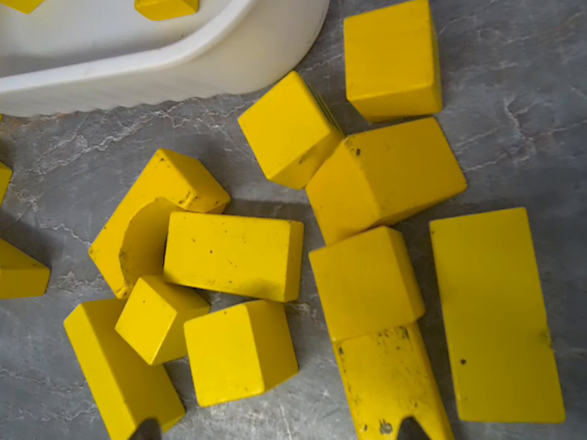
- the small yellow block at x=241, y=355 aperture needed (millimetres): 40
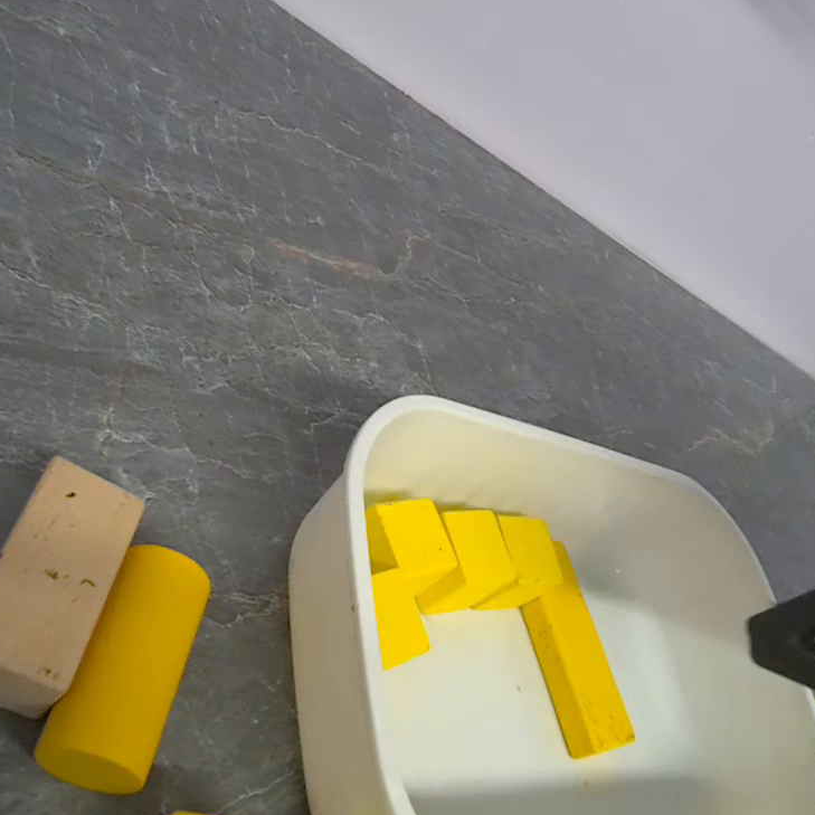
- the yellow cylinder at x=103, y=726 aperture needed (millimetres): 27
